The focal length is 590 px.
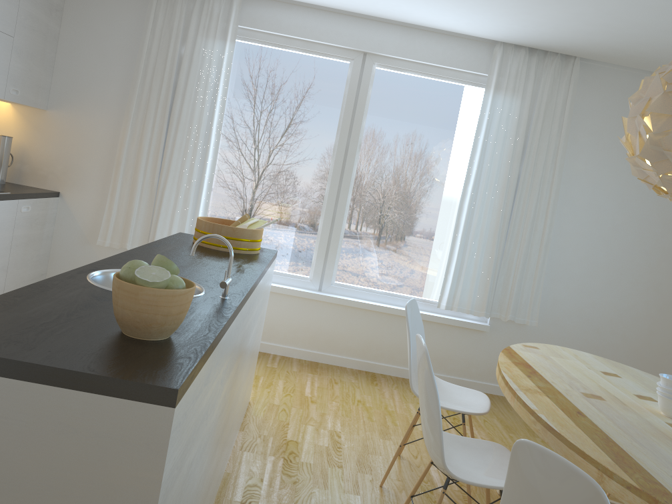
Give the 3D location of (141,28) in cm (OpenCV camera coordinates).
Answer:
(-149, -171, 441)

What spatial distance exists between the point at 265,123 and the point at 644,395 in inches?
125

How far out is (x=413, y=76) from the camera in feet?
15.0

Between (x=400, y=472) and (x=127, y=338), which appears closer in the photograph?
(x=127, y=338)

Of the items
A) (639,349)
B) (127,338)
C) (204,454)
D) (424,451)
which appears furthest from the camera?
(639,349)

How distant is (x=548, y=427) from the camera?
212 cm

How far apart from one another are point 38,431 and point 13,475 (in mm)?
105

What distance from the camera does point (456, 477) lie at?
213 cm

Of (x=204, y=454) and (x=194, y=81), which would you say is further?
(x=194, y=81)

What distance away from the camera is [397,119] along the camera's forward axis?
4616 millimetres

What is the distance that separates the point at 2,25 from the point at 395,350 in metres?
3.58

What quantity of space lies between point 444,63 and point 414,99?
0.35 m

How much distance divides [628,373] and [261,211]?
280cm

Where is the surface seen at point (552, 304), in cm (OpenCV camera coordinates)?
(171, 41, 472)

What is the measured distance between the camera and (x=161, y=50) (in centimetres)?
438

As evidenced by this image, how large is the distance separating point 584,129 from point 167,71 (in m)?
3.24

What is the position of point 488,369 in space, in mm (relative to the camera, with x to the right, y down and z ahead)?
(1217, 929, 4772)

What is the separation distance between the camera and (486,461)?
239 cm

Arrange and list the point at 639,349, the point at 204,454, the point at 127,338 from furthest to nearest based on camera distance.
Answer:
the point at 639,349, the point at 204,454, the point at 127,338

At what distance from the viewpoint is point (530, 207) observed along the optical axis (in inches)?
179

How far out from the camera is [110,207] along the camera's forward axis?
449 cm

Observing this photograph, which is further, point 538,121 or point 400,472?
point 538,121

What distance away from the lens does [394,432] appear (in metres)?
3.66
